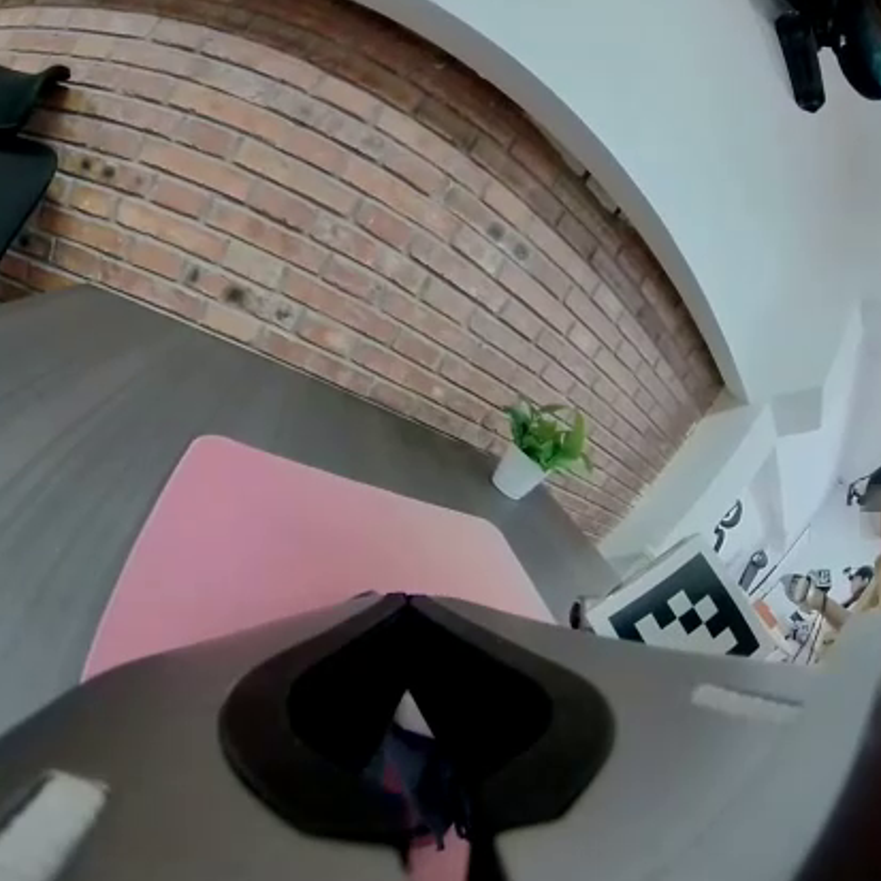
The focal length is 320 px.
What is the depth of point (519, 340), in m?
0.70
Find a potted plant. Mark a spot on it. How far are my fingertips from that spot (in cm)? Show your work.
Where the fingertips would meet: at (426, 590), depth ≈ 11.0 cm
Potted plant: at (551, 442), depth ≈ 63.2 cm
Ahead = object depth − fingertip depth = 63.2 − 11.0 = 52.2 cm
Right of the fingertips ≈ 29.7 cm
Down from the fingertips ≈ -5.5 cm
Distance = √(ahead² + right² + down²) = √(52.2² + 29.7² + (-5.5)²) = 60.3 cm
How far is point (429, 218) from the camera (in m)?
0.53
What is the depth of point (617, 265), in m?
0.65
